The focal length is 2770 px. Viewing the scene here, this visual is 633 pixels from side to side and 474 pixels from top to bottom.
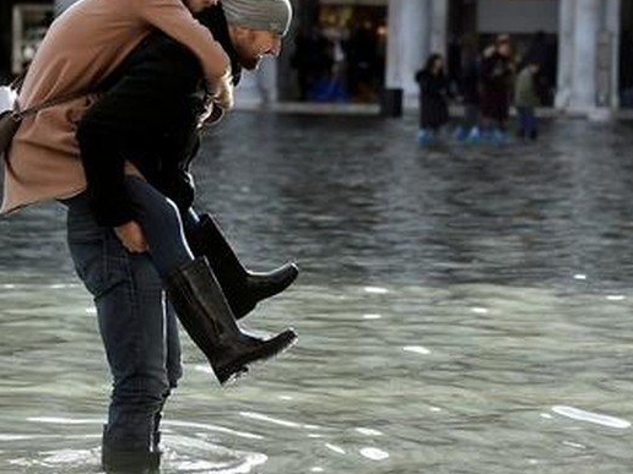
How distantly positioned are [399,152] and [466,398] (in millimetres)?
21430

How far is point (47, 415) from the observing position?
907 cm

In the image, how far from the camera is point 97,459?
810 cm

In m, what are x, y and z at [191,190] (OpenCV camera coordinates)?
(-0.35, -0.13, 7.73)

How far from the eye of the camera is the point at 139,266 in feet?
24.6

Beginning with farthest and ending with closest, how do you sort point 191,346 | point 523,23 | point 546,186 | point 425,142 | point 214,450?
point 523,23 → point 425,142 → point 546,186 → point 191,346 → point 214,450

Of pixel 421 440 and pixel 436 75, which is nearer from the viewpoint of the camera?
pixel 421 440

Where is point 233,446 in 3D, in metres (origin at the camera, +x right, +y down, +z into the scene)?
(-0.25, 0.64, 8.46)

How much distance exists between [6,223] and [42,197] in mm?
10767

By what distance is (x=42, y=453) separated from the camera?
8.27 m

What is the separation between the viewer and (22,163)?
751cm

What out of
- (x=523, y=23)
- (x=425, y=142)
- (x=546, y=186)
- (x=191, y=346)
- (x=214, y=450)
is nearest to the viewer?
(x=214, y=450)

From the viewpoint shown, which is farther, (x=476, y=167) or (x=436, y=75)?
(x=436, y=75)

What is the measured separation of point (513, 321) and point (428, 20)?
111 ft

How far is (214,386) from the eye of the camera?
998 cm

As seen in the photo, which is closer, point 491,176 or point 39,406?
point 39,406

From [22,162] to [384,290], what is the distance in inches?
252

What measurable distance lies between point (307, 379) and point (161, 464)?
7.44 feet

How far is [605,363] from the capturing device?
10.9m

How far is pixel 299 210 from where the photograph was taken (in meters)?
20.0

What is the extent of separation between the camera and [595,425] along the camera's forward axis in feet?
29.7

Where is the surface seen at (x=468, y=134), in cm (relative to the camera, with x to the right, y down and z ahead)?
(199, -135, 3628)

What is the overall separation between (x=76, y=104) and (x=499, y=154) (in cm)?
2383
